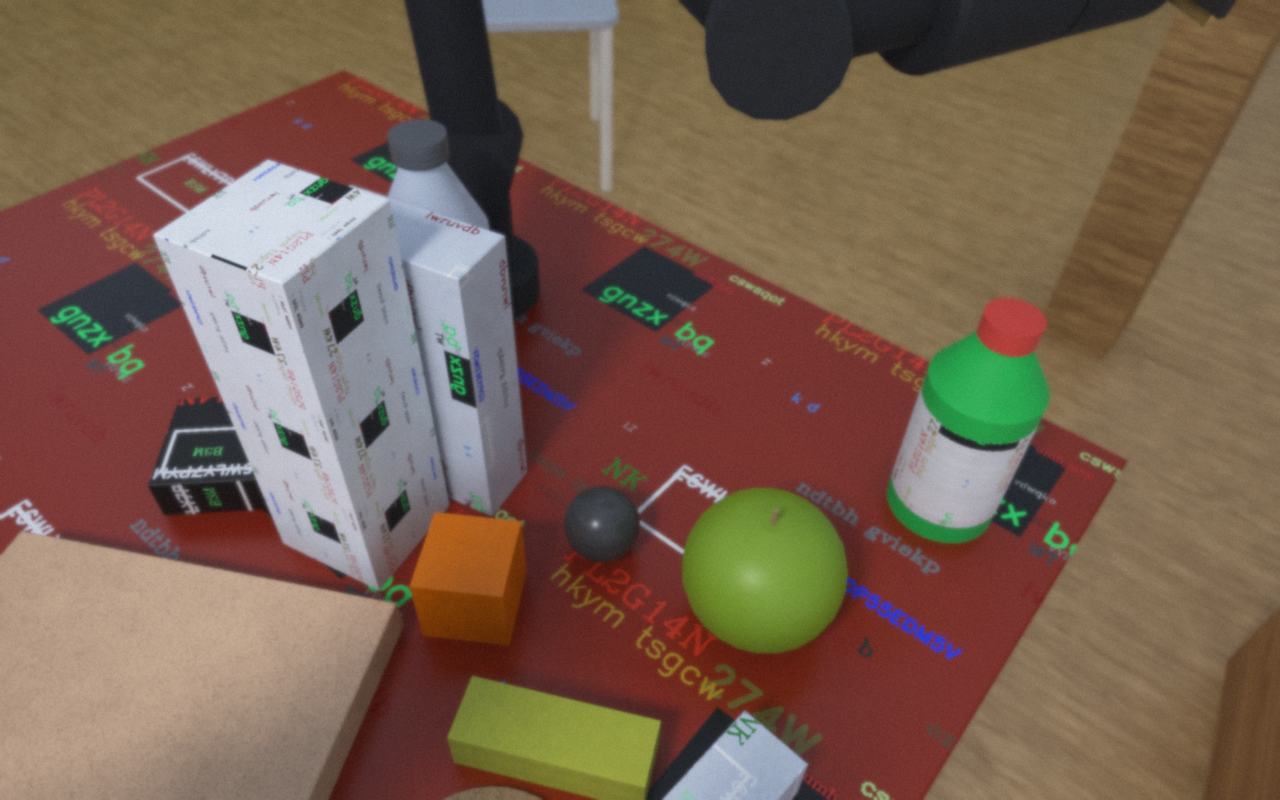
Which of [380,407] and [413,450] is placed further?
[413,450]

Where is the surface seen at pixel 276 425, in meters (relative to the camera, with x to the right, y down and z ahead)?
(-0.171, 0.012, 0.431)

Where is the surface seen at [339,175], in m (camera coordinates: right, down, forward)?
(-0.261, -0.195, 0.795)

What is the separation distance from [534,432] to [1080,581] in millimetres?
1337

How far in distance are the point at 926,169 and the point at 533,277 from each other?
2.141 metres

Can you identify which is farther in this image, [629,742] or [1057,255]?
[1057,255]

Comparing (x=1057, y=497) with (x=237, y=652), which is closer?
(x=237, y=652)

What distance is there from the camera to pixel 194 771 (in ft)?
1.338

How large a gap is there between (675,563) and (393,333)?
20.5 cm

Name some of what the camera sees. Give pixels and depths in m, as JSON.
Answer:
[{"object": "box", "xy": [315, 361], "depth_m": 0.386}, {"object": "block", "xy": [470, 578], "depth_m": 0.456}]

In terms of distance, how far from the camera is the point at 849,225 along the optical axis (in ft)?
7.657

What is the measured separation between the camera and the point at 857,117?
8.960ft

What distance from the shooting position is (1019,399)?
1.514 ft

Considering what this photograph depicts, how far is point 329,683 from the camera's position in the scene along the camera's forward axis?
0.439 meters

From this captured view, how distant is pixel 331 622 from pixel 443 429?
0.115 metres

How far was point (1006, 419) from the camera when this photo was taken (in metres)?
0.463

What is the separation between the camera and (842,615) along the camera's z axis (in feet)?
1.640

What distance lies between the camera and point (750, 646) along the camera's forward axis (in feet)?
1.478
